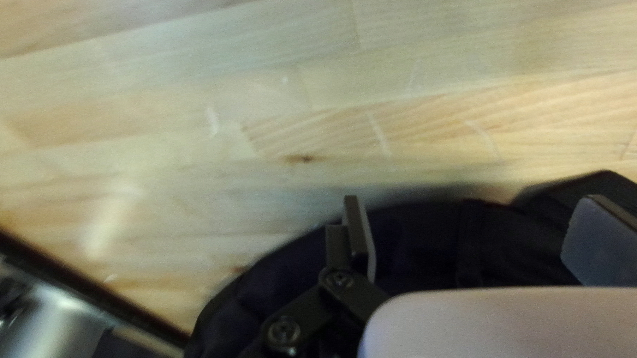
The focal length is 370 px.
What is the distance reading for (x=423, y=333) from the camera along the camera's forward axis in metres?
0.072

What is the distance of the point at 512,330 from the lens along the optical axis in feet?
0.236

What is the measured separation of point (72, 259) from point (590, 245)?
0.415 m

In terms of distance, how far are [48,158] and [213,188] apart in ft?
0.344

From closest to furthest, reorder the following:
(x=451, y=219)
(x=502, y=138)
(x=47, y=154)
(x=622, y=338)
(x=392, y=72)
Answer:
1. (x=622, y=338)
2. (x=392, y=72)
3. (x=502, y=138)
4. (x=451, y=219)
5. (x=47, y=154)

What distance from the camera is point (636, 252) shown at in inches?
4.67

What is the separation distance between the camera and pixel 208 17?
148 millimetres

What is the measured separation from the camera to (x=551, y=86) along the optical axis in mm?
156

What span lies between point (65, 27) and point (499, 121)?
0.194 m

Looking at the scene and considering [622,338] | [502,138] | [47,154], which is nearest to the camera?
[622,338]

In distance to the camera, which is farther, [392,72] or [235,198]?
[235,198]

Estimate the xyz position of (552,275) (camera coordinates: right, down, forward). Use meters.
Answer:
(0.120, 0.050, 0.193)

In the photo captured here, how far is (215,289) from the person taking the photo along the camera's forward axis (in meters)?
0.386

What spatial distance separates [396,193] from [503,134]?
0.067 meters

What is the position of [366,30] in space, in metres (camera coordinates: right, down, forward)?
(0.018, -0.057, 0.145)

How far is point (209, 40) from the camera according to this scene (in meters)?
0.155

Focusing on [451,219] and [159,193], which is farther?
[159,193]

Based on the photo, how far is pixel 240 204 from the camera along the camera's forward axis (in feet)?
0.822

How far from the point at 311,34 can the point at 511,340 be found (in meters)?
0.124

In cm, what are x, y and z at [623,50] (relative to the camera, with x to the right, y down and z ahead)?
(11.2, -4.7, 14.1)

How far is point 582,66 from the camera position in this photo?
0.148 metres

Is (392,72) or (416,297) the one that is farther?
(392,72)

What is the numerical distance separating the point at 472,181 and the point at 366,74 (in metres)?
0.092
